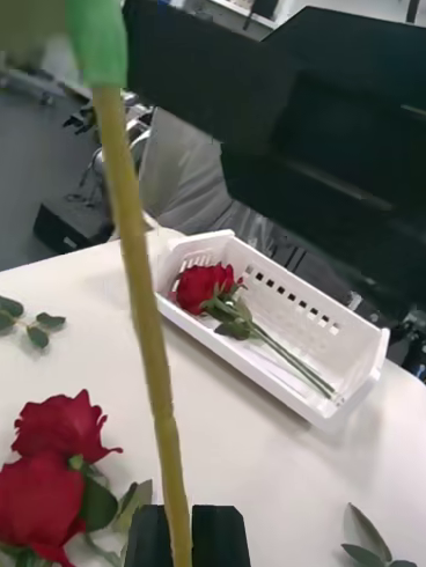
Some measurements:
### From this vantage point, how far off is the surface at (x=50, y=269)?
approximately 706 mm

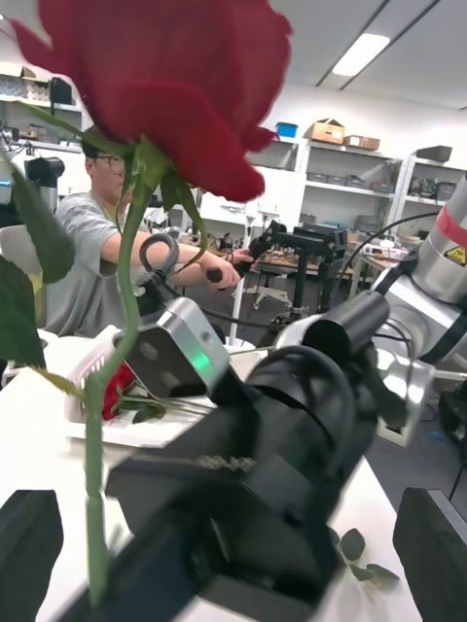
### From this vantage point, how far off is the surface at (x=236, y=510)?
approximately 147 mm

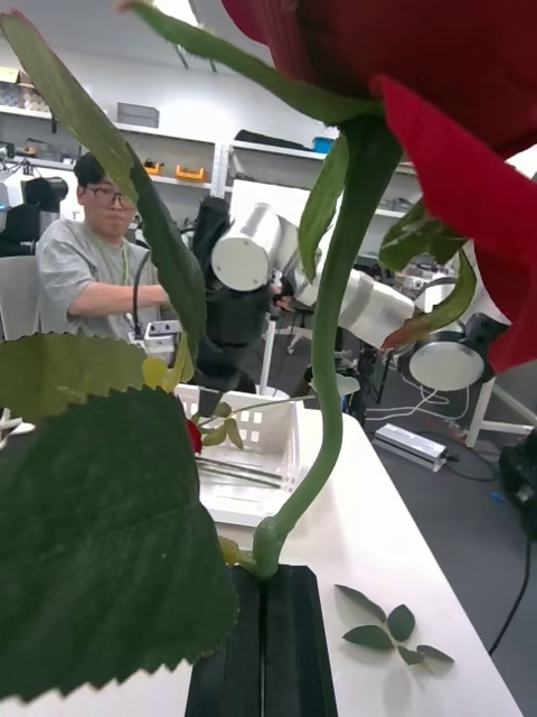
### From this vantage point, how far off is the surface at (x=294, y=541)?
approximately 649 mm

